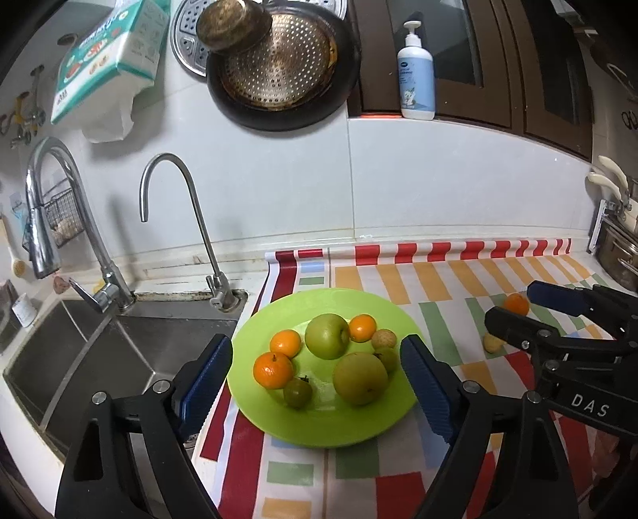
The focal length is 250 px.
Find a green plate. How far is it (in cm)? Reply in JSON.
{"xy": [329, 422], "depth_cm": 18.9}
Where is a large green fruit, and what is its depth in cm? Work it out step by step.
Pixel: (326, 339)
Endpoints: (327, 313), (327, 359)
Size in the image = 359 − 313 = 46 px
Real size ≈ 4.8 cm
Distance from the camera = focal length × real size ÷ size in the image = 250 × 4.8 ÷ 46 = 26.1 cm
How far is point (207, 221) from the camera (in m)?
0.416
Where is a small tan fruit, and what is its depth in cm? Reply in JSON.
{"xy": [384, 337], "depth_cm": 24.8}
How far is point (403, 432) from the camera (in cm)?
17.8
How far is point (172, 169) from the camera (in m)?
0.360
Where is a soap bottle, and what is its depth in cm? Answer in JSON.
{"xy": [410, 103], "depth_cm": 30.3}
